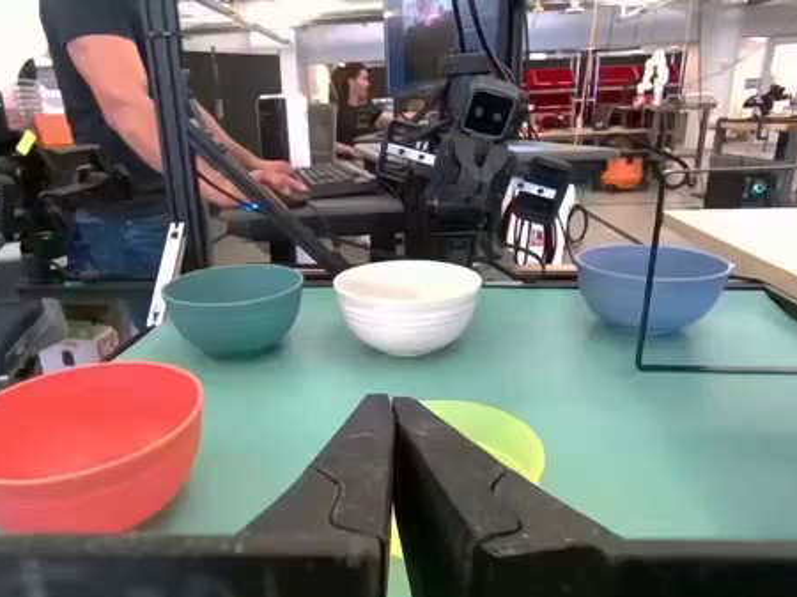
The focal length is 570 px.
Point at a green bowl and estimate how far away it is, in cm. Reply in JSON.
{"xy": [231, 328], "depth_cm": 58.5}
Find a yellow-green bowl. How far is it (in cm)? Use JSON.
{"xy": [502, 434], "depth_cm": 37.6}
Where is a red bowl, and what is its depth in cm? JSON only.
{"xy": [69, 452], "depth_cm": 41.4}
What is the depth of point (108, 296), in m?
0.89
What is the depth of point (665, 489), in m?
0.38
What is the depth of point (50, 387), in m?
0.41
